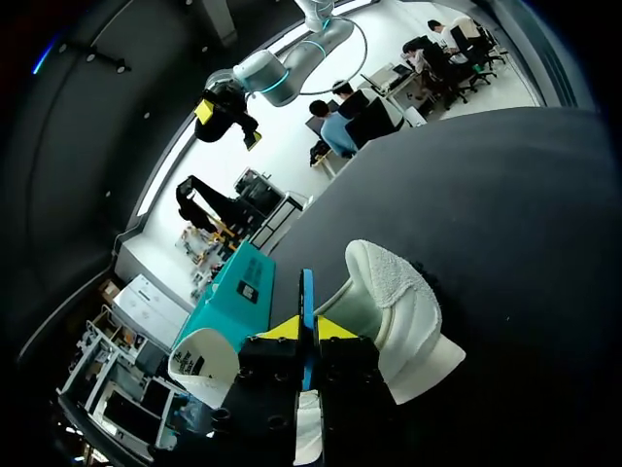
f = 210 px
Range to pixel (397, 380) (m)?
Roughly 0.099 m
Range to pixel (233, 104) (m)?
Roughly 0.313 m
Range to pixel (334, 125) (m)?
Roughly 1.713 m
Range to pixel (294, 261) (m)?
Roughly 0.565 m
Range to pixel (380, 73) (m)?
Roughly 2.471 m
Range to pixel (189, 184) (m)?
Roughly 2.064 m
